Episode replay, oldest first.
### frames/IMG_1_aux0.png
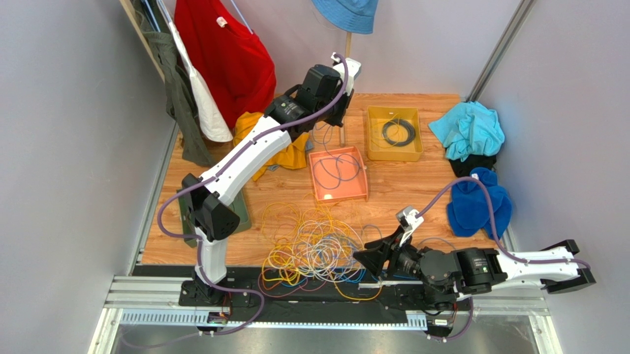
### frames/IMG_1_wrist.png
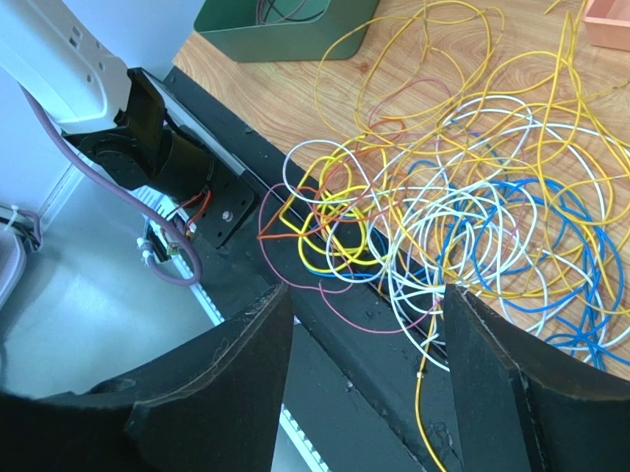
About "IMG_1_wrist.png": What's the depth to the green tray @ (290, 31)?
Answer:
about 46.5cm
